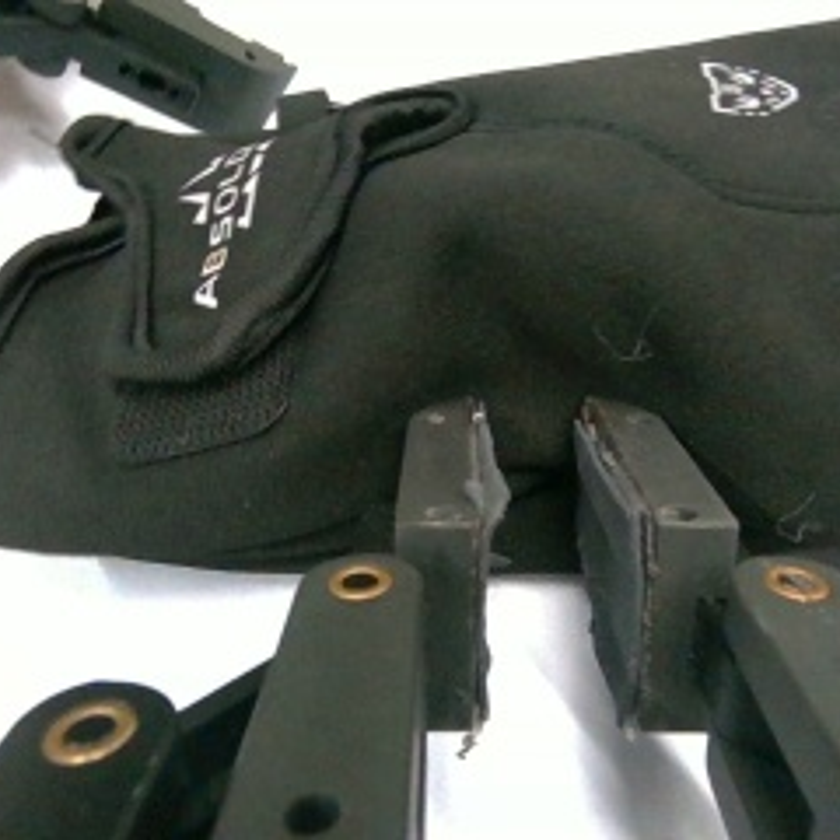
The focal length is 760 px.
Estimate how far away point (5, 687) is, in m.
0.133
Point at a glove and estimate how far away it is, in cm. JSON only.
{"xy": [827, 236], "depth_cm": 9.7}
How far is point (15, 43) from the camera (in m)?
0.141
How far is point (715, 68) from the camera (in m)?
0.117
